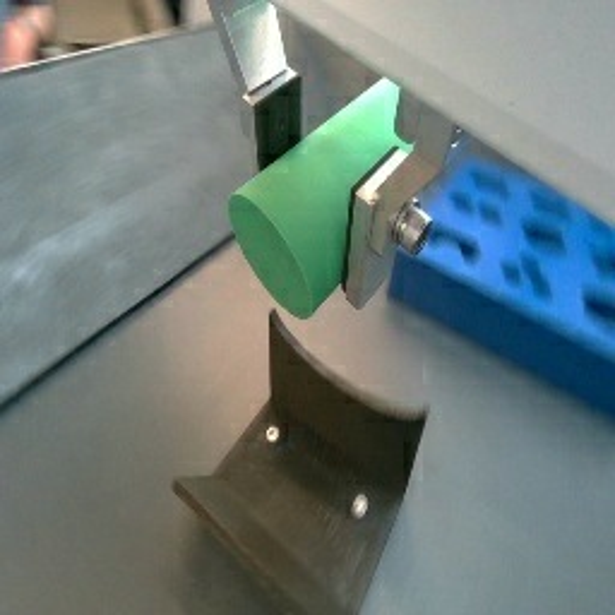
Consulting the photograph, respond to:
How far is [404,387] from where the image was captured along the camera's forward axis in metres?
0.336

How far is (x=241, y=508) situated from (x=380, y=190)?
0.675ft

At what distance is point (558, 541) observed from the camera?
0.257 metres

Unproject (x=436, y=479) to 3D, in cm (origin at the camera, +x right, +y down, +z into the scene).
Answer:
(10.3, 9.8, 28.3)

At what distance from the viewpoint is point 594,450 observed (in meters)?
0.302

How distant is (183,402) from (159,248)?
151mm

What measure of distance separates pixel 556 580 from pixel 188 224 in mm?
408

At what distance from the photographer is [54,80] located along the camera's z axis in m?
0.375

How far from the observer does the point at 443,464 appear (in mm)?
290

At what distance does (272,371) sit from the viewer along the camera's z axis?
298 millimetres

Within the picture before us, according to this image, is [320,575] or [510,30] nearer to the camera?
[510,30]

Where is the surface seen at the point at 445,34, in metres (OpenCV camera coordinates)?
(0.027, -0.038, 0.069)

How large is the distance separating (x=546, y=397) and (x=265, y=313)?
0.270 metres

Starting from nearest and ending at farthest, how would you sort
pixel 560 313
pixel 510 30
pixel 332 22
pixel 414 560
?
pixel 510 30 → pixel 332 22 → pixel 414 560 → pixel 560 313

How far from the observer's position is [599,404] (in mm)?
319

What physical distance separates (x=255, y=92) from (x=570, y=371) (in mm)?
331

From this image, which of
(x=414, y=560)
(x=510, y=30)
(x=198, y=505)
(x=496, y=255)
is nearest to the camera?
(x=510, y=30)

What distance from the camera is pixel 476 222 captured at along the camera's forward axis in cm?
41.6

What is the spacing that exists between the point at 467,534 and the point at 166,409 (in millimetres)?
240

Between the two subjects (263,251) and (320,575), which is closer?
(263,251)

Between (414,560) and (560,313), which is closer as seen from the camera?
(414,560)

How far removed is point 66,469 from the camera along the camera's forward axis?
0.907 feet

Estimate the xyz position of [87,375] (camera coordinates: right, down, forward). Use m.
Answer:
(-0.190, 0.046, 0.332)
